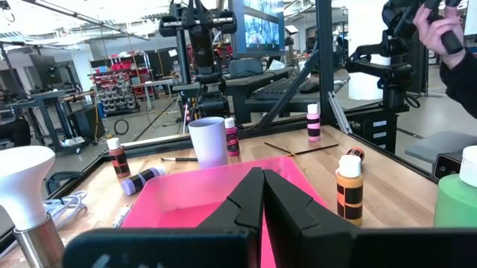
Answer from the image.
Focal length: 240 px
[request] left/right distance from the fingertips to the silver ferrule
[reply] left: 26.9cm
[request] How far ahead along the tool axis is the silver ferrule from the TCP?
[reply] 14.5cm
